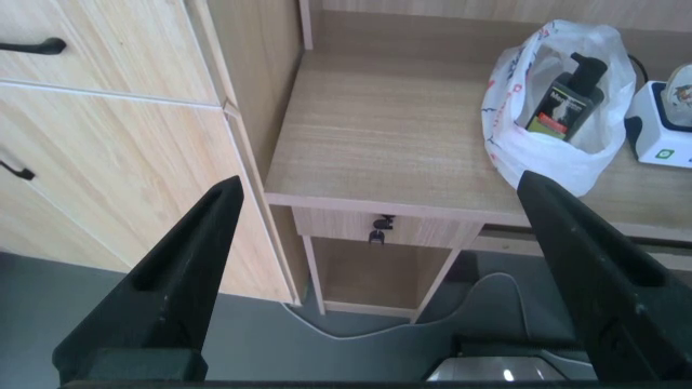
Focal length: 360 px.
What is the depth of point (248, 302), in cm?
107.4
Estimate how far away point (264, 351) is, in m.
0.995
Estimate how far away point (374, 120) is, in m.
0.541
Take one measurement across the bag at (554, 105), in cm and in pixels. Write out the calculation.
Actual size ≈ 18.7 cm
Endpoints: (484, 97), (625, 115)
Size in the image = sqrt((625 - 484)^2 + (115 - 97)^2) = 142 px
